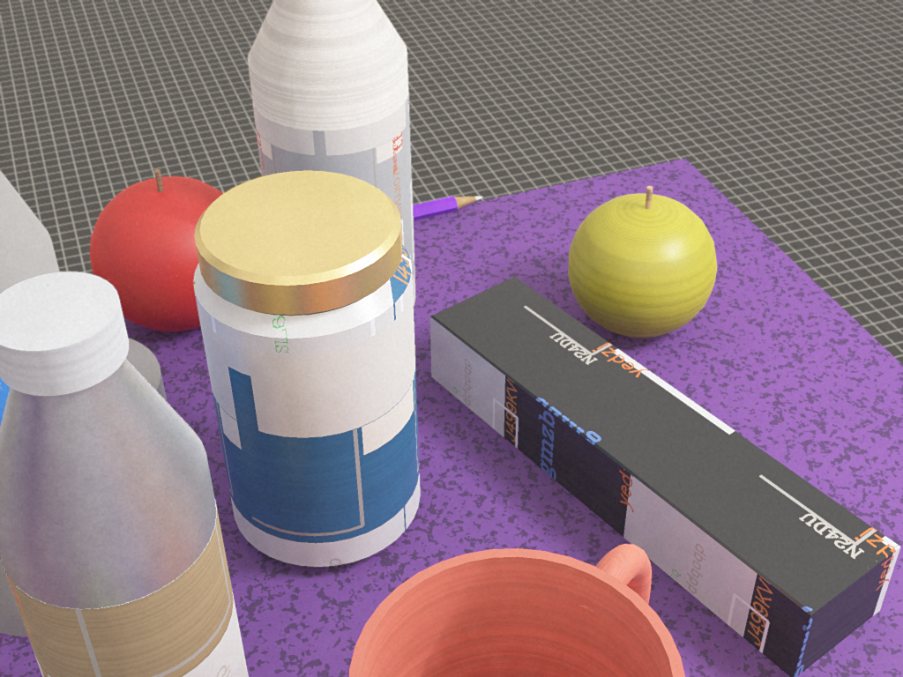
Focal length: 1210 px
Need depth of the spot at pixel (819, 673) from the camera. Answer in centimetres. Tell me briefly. The depth is 40.6 cm.
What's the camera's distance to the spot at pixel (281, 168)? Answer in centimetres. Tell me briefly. 50.2 cm, roughly.
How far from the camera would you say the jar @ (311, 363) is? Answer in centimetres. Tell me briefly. It's about 37.8 cm away.
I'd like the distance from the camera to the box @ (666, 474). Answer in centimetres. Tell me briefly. I'd say 43.1 cm.
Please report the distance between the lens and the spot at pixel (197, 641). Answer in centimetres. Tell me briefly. Maybe 32.3 cm.
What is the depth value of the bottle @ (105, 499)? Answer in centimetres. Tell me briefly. Around 28.4 cm.
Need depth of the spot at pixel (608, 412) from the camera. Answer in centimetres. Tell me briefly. 45.7 cm, roughly.
